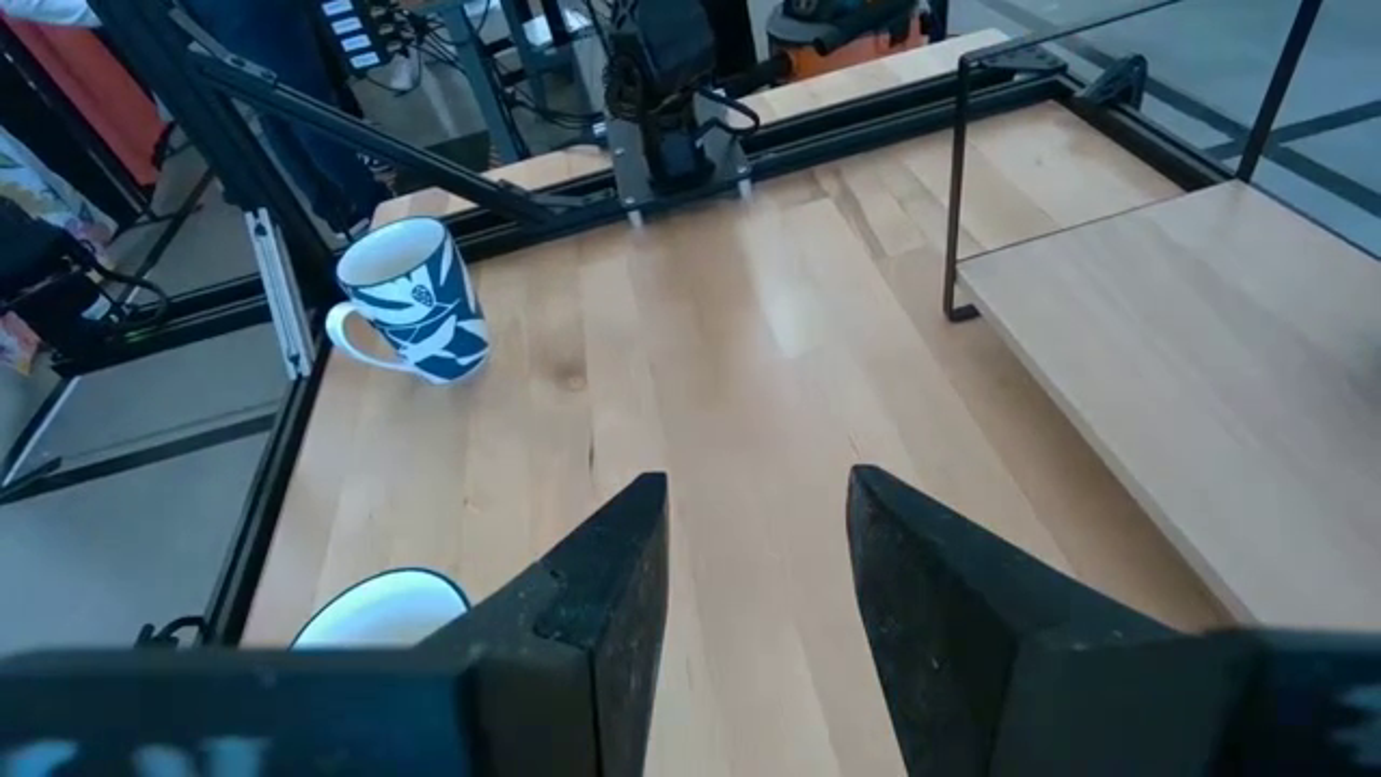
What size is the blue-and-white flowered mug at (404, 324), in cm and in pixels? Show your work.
Real span ~ 11.3 cm
Endpoints: (374, 231), (422, 376)
Span in the image = sqrt((422 - 374)**2 + (376 - 231)**2) = 153 px
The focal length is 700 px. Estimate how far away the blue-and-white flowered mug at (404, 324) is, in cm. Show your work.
Distance from the camera = focal length * real span / span in the image = 700 * 11.3 / 153 = 51.7 cm
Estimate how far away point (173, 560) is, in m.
1.66
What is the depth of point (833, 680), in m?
0.34
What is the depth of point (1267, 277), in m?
0.39
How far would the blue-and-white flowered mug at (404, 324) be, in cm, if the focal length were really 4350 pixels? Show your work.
Distance from the camera = focal length * real span / span in the image = 4350 * 11.3 / 153 = 321.3 cm
